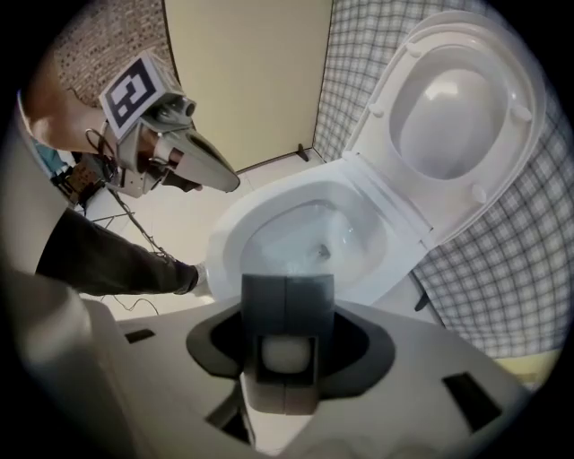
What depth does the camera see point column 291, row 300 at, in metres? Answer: Around 0.062 metres
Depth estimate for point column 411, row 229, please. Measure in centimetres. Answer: Around 26.2 centimetres
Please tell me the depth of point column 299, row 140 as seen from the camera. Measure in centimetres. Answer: Around 100.4 centimetres
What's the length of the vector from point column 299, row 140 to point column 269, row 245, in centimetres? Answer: Around 97.7 centimetres
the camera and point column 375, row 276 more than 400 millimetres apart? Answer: No
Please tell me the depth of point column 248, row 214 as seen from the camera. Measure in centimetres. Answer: Around 29.3 centimetres
